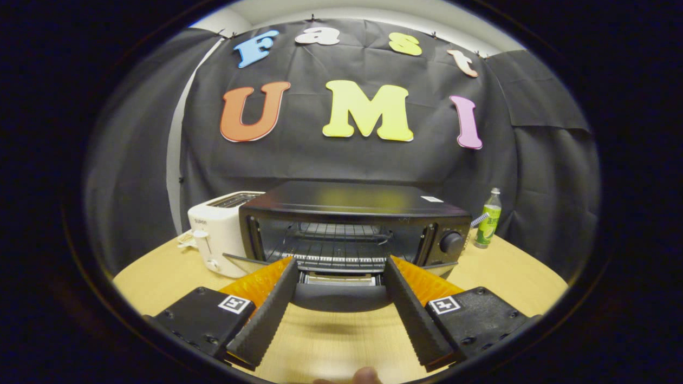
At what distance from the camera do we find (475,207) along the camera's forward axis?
2.037 ft

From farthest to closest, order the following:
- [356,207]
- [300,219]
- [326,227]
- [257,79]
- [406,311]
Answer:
[257,79] > [326,227] > [356,207] > [300,219] > [406,311]

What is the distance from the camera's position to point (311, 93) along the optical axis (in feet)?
1.826

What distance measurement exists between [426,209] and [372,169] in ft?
1.263

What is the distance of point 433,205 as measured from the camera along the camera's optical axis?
23.6 cm

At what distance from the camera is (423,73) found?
0.563m

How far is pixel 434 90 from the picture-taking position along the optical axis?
0.571 meters

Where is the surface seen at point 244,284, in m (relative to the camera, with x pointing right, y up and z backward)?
(-0.066, -0.071, -0.086)

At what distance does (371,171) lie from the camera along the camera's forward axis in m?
0.583

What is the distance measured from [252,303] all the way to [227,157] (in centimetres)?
65.4

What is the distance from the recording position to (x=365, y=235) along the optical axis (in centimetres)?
40.0

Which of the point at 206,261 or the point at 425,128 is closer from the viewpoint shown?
the point at 206,261

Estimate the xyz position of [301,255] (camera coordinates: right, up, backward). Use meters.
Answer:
(-0.076, -0.139, -0.308)

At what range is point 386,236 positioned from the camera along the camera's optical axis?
0.385 meters

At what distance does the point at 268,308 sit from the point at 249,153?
61.2cm

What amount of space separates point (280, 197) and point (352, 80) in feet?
2.071

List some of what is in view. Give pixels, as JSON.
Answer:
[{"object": "lowered door handle", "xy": [339, 296]}, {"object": "wooden table", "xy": [155, 283]}]

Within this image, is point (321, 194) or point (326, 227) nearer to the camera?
point (321, 194)
